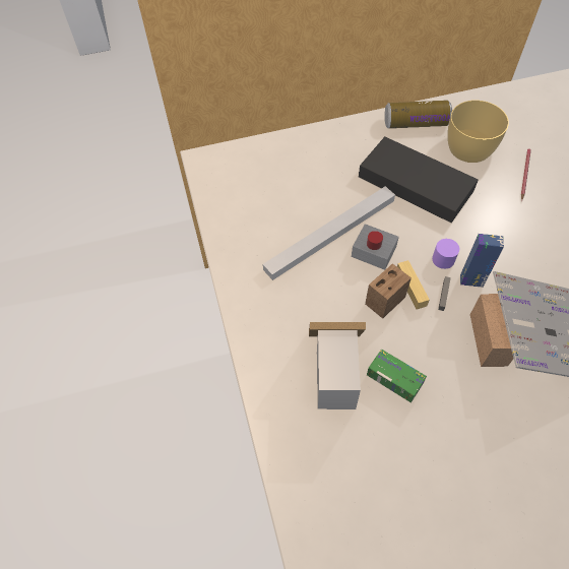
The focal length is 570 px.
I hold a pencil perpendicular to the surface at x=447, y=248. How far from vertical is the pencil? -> 0°
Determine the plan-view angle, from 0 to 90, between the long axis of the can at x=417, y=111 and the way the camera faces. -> 90°
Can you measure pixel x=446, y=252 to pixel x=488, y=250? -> 9.8 centimeters
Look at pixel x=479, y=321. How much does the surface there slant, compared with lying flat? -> 90°
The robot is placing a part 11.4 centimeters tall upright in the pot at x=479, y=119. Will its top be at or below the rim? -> No
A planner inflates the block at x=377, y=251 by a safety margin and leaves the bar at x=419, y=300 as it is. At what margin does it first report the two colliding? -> 1.8 centimeters
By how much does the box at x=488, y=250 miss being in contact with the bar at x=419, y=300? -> 7.5 centimeters
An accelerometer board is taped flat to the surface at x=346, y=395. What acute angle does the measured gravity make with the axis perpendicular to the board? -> 90°
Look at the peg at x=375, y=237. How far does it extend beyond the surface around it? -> 2.1 centimeters
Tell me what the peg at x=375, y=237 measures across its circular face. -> 2.7 centimeters
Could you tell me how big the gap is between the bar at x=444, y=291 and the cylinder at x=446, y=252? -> 2.5 centimeters
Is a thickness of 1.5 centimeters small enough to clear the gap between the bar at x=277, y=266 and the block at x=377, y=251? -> Yes
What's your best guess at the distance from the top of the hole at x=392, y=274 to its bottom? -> 1.0 centimeters
